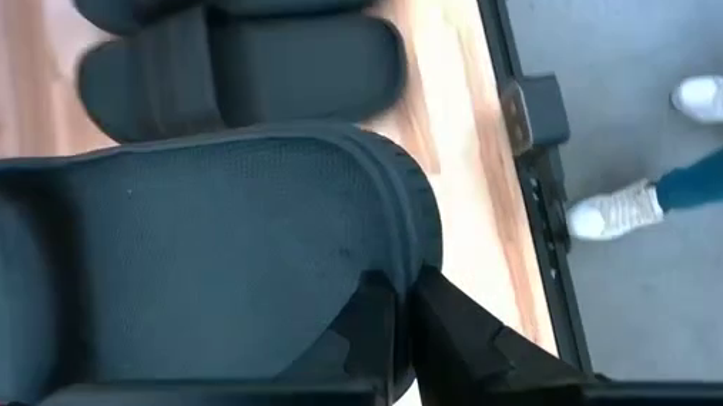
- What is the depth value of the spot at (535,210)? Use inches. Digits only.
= 13.8
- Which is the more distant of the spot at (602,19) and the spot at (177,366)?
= spot at (602,19)
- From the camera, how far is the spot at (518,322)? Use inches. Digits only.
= 13.5
